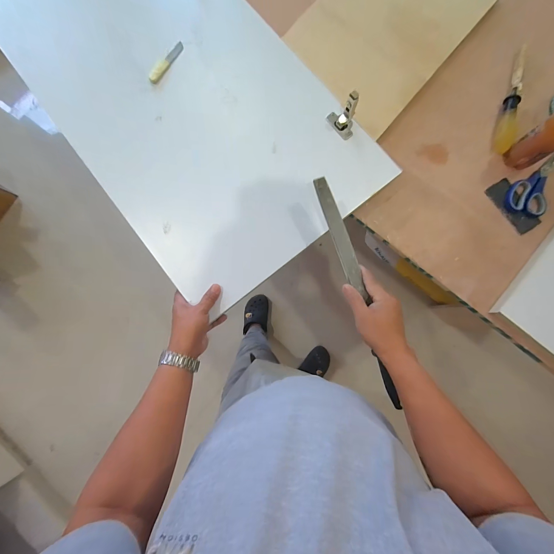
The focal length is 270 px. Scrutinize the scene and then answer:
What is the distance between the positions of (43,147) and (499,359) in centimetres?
221.8

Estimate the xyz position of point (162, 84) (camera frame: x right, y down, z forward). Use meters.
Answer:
(-0.236, -0.395, 0.563)

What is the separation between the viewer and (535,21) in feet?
1.891

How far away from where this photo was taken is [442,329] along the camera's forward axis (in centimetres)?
127.3

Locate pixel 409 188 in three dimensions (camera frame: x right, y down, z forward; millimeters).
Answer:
(267, -179, 554)

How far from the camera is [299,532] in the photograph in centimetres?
19.3

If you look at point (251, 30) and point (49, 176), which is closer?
point (251, 30)

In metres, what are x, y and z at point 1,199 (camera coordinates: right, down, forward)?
(-1.318, -0.373, 1.312)

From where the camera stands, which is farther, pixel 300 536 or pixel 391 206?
pixel 391 206

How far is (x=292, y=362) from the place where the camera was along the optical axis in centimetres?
119.9

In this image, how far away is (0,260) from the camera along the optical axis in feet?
4.198

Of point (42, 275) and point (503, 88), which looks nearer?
point (503, 88)

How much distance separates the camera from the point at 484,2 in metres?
0.589

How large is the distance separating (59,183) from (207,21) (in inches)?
45.18

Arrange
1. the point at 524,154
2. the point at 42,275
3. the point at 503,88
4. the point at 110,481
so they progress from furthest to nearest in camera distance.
the point at 42,275, the point at 503,88, the point at 524,154, the point at 110,481

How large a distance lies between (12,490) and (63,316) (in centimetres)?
76.9

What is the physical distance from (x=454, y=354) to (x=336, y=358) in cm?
55.7

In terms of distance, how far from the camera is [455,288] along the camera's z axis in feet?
1.734

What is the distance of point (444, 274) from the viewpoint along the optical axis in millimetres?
533

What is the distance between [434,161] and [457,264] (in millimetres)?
216

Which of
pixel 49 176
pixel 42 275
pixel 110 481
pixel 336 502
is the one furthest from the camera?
pixel 42 275

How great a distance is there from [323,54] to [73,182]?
131.8 centimetres

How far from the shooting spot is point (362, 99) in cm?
57.5
